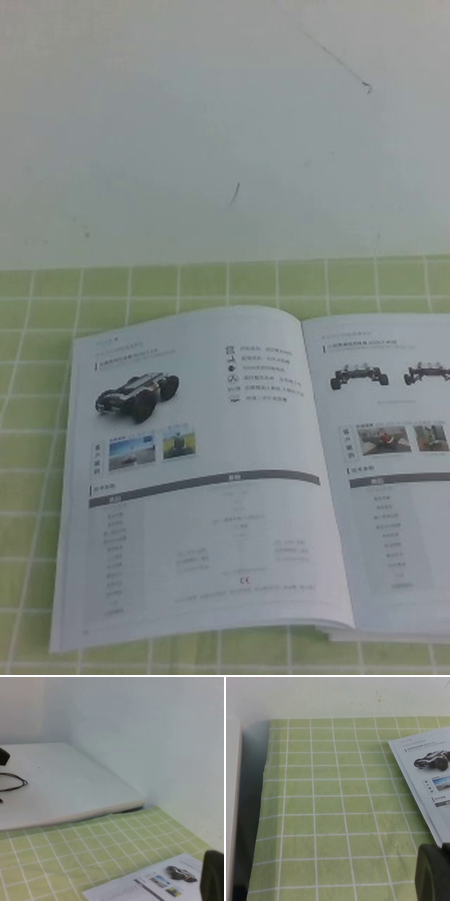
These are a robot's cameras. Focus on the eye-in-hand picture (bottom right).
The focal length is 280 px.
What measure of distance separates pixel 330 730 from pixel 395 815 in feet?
0.86

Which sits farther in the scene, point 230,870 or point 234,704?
point 234,704

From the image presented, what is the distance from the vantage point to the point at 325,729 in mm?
618

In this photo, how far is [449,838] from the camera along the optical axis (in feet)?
1.33

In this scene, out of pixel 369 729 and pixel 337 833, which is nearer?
pixel 337 833

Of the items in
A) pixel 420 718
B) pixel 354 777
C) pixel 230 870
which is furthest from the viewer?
pixel 420 718

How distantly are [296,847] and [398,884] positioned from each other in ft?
0.48

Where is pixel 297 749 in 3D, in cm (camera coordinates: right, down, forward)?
(-8.0, -7.8, 56.3)

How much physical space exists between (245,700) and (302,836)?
13.59 inches

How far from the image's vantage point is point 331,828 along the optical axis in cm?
42.9

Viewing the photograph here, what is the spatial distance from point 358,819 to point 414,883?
0.12m

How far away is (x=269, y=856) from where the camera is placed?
38.8 centimetres

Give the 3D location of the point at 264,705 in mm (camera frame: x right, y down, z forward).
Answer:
(-157, -180, 608)

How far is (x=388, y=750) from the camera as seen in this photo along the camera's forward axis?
578mm

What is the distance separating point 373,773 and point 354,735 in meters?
0.12

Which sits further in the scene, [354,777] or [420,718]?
[420,718]

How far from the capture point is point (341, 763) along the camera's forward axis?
541 mm

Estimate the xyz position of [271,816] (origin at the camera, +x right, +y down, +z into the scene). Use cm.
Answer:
(-10.4, 4.4, 43.9)

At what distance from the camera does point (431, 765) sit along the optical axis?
19.83 inches

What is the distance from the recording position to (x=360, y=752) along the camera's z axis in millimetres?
569

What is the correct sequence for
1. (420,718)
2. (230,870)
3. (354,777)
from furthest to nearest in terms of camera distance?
(420,718) → (354,777) → (230,870)

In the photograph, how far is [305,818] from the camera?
17.26 inches

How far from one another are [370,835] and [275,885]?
15.3cm
